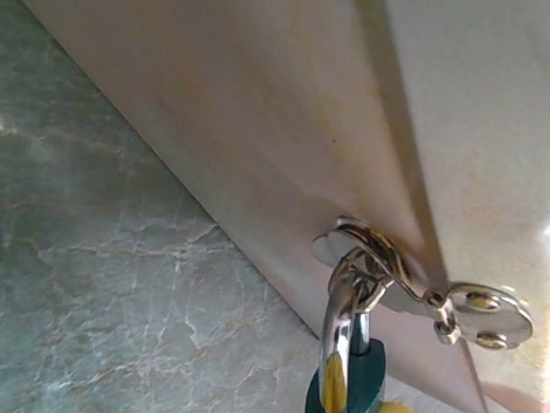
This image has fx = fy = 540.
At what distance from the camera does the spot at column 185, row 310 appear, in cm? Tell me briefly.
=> About 14.1 centimeters.
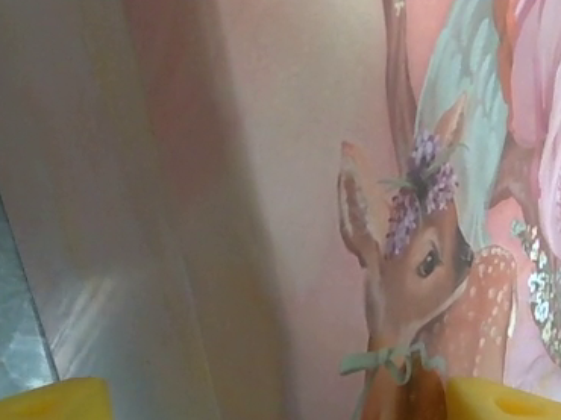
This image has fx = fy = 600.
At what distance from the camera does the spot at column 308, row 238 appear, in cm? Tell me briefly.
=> About 6.9 centimeters.
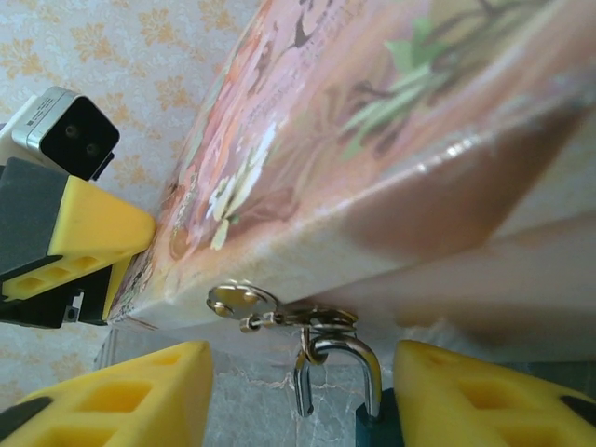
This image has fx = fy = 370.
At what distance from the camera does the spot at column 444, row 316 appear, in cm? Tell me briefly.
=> About 7.7 centimeters.
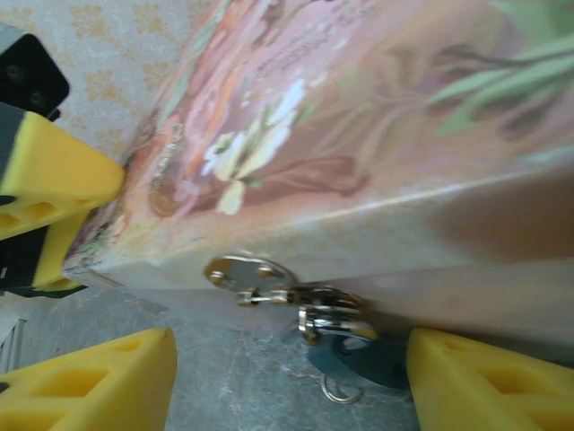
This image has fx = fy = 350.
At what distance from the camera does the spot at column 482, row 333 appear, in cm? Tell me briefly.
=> About 7.9 centimeters.
